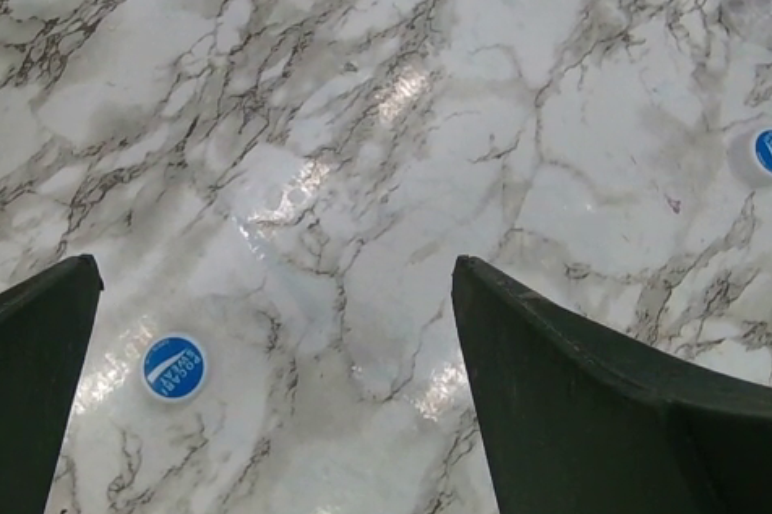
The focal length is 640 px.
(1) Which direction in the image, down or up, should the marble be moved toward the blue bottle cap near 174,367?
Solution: Down
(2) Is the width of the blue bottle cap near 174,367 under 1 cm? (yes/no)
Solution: No
